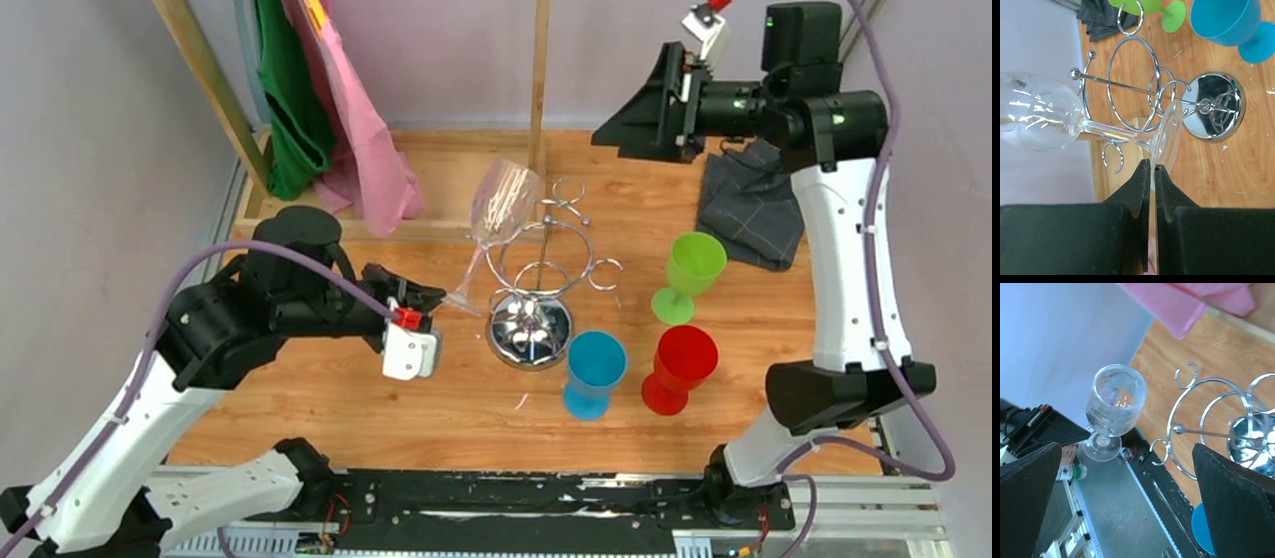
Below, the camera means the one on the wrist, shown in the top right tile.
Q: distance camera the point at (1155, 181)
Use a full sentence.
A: The z-distance from the camera to the point at (1155, 181) is 0.108 metres.
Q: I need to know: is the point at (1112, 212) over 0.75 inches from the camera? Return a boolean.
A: True
